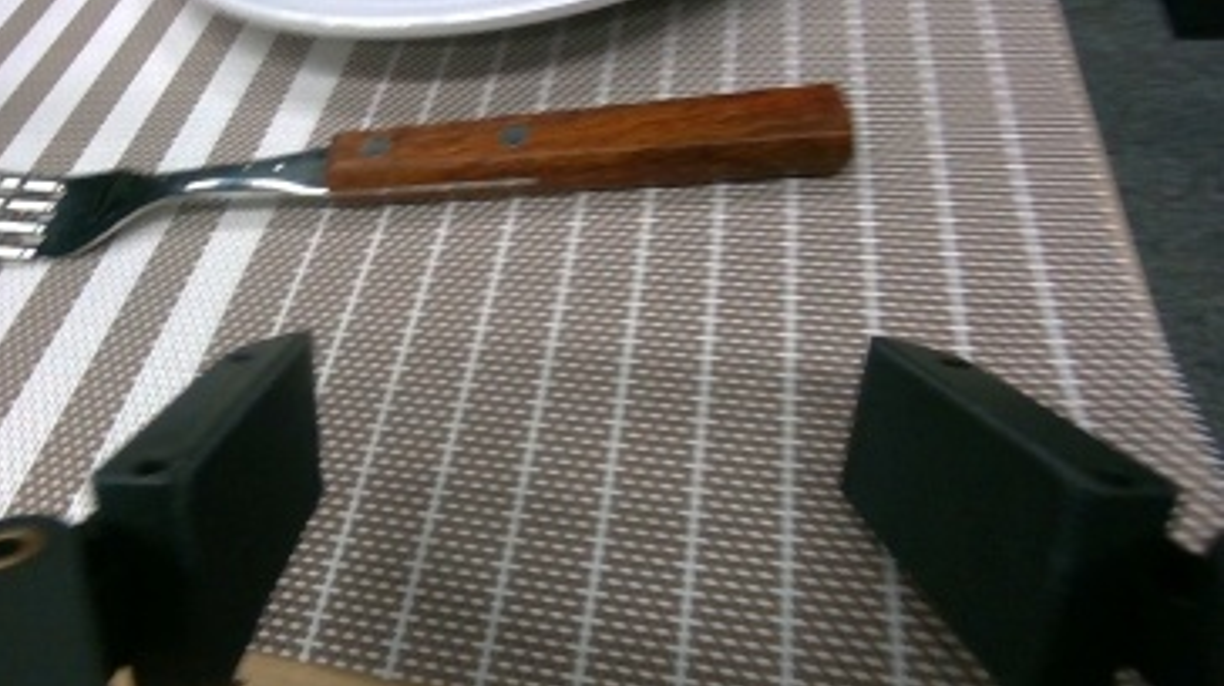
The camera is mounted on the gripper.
Need depth of the brown wooden handle from the camera. Answer: 13.0 centimeters.
How long is the brown wooden handle, measured along its longest visible side? Answer: About 9.6 centimeters.
From where this photo was taken, how far away is the placemat? Answer: Somewhere near 10.4 centimeters.
Let's figure out how wide the brown wooden handle is. Answer: Roughly 1.5 centimeters.
